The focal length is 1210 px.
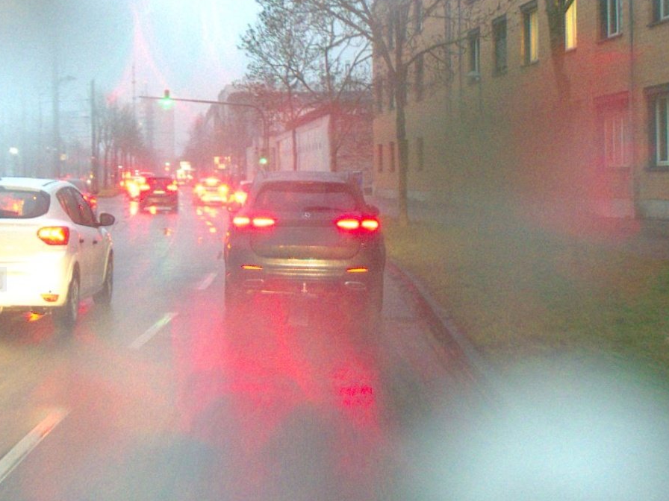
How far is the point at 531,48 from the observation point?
42463mm

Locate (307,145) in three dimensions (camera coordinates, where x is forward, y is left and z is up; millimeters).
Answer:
(13125, 298, 1087)

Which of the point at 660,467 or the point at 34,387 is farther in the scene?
the point at 34,387

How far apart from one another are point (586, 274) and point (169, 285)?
600cm

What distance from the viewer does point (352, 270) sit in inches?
515

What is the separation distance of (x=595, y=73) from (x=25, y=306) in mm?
27107

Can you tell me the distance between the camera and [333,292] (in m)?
13.2

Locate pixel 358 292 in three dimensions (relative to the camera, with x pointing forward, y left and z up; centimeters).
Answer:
(1316, -26, -43)

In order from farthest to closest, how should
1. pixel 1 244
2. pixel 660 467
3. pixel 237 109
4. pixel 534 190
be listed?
pixel 534 190 → pixel 237 109 → pixel 1 244 → pixel 660 467

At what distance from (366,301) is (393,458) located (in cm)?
161

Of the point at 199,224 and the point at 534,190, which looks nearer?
the point at 199,224

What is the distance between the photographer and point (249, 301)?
13.1 m

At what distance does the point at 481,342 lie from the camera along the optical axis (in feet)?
35.6

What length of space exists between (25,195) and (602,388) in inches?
222

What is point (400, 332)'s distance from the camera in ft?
42.9

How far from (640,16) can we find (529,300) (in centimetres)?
2038

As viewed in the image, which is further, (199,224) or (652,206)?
(652,206)

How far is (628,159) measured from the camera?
34.3 meters

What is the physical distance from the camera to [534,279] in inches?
620

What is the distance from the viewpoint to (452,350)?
1302 cm

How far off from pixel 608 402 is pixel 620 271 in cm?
868

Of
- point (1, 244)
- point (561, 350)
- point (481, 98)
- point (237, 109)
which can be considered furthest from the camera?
point (481, 98)

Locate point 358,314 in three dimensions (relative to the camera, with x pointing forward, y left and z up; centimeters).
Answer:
(1314, -26, -66)
